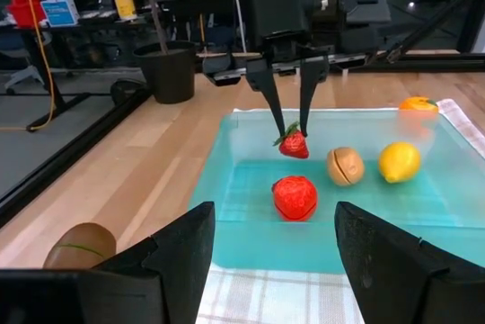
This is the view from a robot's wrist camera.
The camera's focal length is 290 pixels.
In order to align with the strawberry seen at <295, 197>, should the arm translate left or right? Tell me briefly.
My answer: right.

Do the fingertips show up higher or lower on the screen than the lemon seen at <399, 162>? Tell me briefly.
The fingertips are lower in the shot.

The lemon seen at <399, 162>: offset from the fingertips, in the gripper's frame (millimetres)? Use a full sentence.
The gripper should go 150 mm to the right, 49 mm down and 200 mm forward.

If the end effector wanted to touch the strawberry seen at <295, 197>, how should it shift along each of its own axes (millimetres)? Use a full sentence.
The gripper should go 31 mm to the right, 66 mm down and 150 mm forward.

